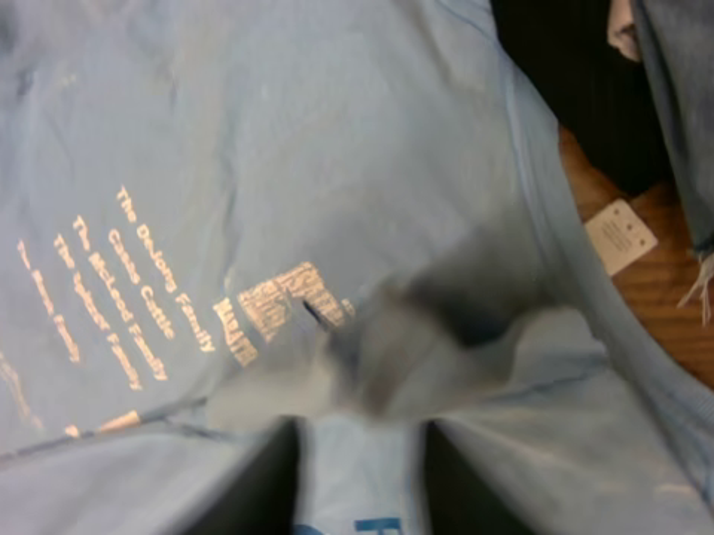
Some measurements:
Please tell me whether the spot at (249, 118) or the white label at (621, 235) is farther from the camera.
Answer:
spot at (249, 118)
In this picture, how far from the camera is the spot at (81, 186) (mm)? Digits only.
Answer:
297
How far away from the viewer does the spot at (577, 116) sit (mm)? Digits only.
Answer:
188
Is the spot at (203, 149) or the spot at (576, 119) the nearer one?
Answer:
spot at (576, 119)
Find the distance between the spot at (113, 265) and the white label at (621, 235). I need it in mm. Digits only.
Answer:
282
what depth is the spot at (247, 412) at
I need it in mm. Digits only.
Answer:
283
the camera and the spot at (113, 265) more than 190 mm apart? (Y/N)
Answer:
Y
